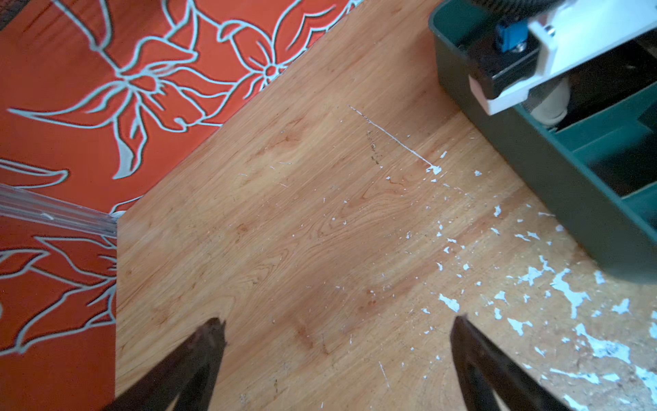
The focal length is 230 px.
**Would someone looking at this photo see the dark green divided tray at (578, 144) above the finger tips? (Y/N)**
Y

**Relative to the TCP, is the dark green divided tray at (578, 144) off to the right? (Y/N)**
Y

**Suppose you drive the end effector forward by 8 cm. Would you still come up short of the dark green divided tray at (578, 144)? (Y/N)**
Y

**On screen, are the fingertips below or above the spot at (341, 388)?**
above

